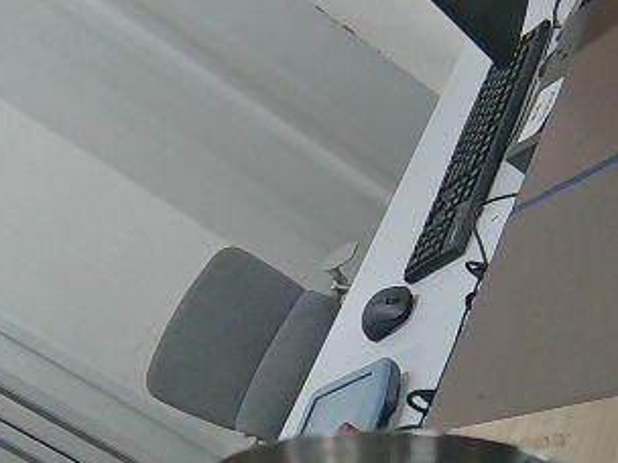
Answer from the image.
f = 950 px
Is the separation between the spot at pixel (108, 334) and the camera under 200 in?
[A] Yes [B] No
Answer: [A] Yes
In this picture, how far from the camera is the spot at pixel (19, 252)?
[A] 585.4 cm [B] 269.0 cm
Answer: [B] 269.0 cm
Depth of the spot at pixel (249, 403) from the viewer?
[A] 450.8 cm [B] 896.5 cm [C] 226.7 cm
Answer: [C] 226.7 cm
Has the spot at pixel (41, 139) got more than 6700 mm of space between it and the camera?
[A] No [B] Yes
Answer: [A] No
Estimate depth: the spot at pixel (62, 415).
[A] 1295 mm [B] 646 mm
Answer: [B] 646 mm
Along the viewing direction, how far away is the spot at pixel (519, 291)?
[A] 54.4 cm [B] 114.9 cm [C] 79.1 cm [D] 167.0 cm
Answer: [C] 79.1 cm
